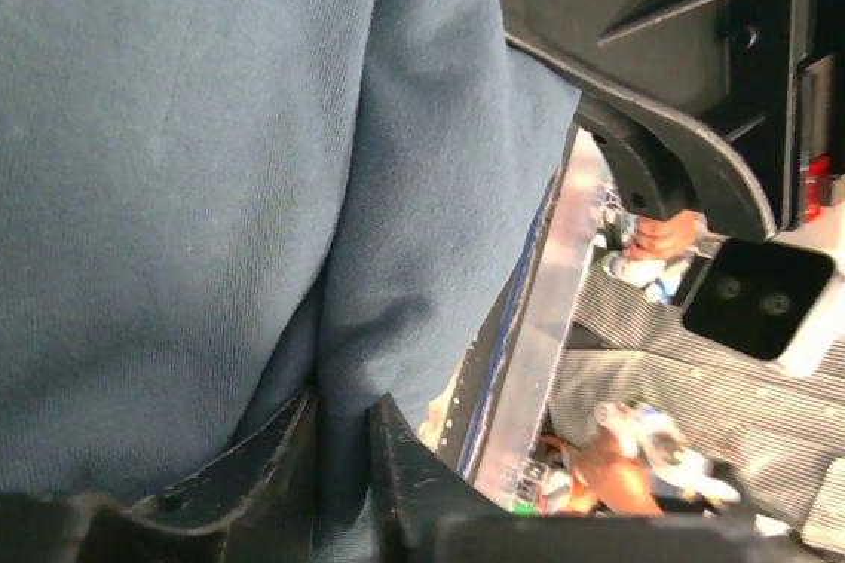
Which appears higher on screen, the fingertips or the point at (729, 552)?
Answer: The fingertips are higher in the picture.
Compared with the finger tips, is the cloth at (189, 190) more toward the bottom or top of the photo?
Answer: The cloth at (189, 190) is closer to the top edge than the finger tips.
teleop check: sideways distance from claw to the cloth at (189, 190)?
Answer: That's 0.024 m left.
